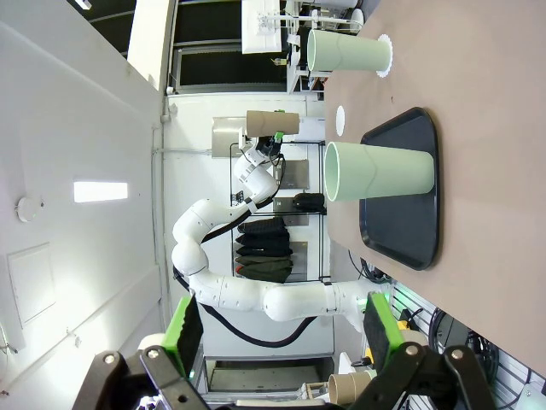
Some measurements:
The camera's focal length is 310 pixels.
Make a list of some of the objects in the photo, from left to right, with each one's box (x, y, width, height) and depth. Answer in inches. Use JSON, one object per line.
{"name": "white smoke detector", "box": [15, 197, 27, 25], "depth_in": 62.5}
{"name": "brown cardboard roll", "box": [247, 110, 52, 28], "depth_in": 36.4}
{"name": "light green cup", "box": [307, 30, 85, 42], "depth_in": 20.1}
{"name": "light green cup", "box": [324, 142, 110, 60], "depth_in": 15.6}
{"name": "brown cardboard roll", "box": [328, 374, 27, 31], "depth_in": 24.4}
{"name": "black tray", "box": [359, 108, 81, 162], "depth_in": 20.6}

